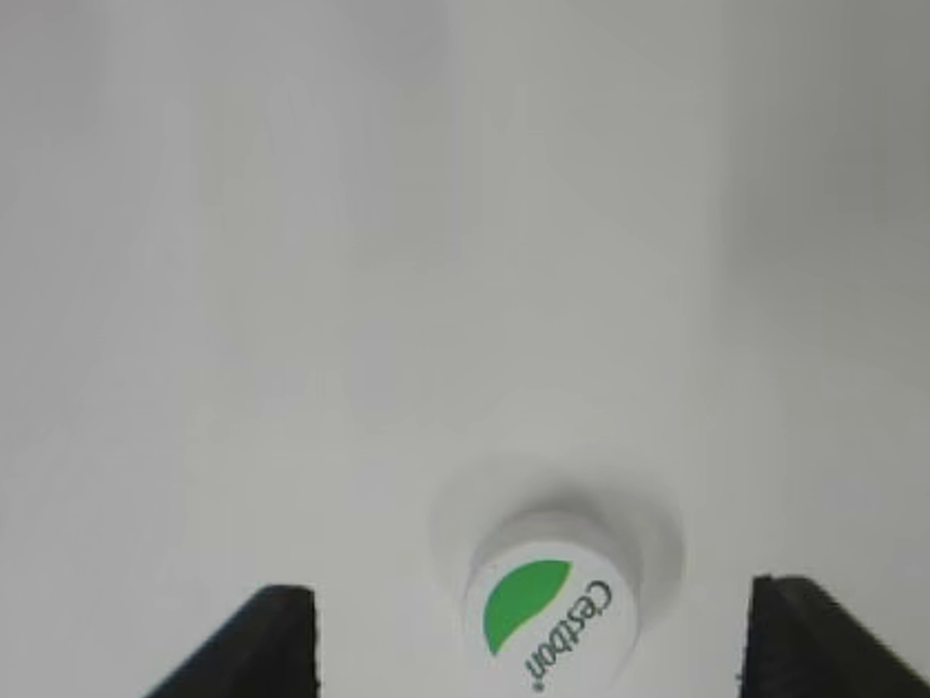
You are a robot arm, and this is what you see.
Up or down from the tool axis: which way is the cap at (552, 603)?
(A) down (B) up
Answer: A
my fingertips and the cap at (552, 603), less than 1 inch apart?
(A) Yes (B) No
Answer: B
